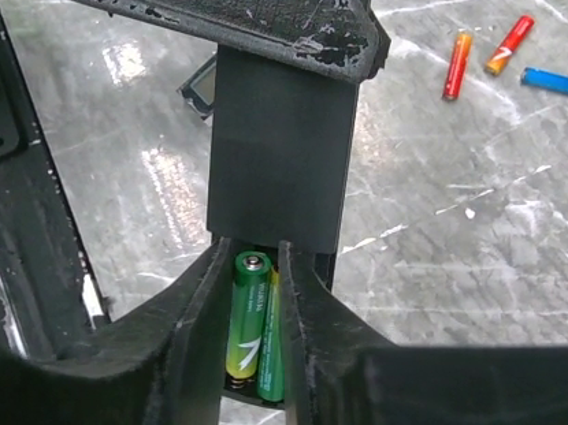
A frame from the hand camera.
From where this photo was taken, how far away is the surface at x=441, y=172?
A. 21 cm
B. 36 cm
Answer:
B. 36 cm
From where this photo was taken, how far away is the remote at x=284, y=122?
A. 9 cm
B. 33 cm
C. 22 cm
D. 14 cm
Answer:
D. 14 cm
From where this photo was taken, how far away is the surface at x=336, y=287?
A. 65 cm
B. 36 cm
Answer:
B. 36 cm
